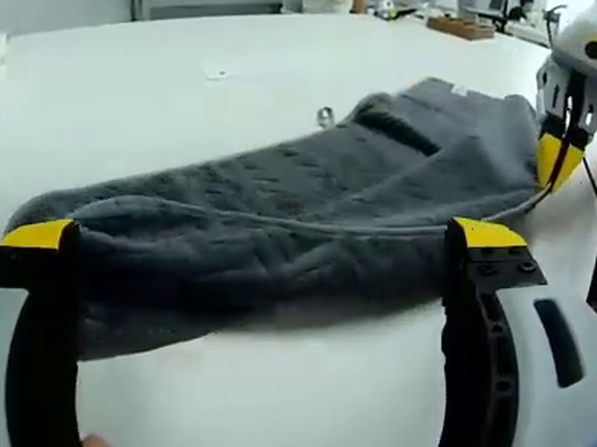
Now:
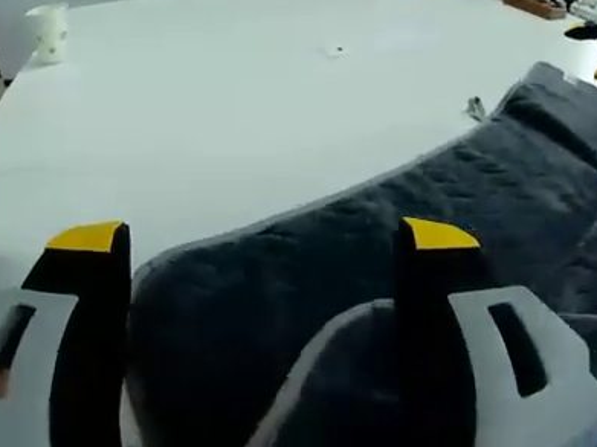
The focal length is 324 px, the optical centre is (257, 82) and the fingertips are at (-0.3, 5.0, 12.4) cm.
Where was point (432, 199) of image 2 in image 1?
[236, 179]
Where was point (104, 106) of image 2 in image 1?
[27, 112]
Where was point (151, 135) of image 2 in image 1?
[56, 131]
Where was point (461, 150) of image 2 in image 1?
[286, 148]
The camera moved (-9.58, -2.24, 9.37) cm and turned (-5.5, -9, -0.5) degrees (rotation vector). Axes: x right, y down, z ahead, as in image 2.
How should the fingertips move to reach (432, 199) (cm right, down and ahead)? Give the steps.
Match in image 1: (236, 179)
Lens distortion: too large to triangulate
Estimated depth ≈ 19.0 cm
Right of the camera ≈ 12.1 cm
Down from the camera ≈ 8.0 cm
Offset = (right, down, depth) − fingertips = (12.1, 8.0, 19.0) − (-0.3, 5.0, 12.4) = (12.4, 3.0, 6.6) cm
Would closing now pinch that exact spot? no
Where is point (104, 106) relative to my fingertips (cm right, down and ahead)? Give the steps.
Match in image 1: (27, 112)
Lens distortion: too large to triangulate
Estimated depth ≈ 32.0 cm
Right of the camera ≈ -16.4 cm
Down from the camera ≈ 2.5 cm
Offset = (right, down, depth) − fingertips = (-16.4, 2.5, 32.0) − (-0.3, 5.0, 12.4) = (-16.1, -2.5, 19.6) cm
Would closing now pinch that exact spot? no
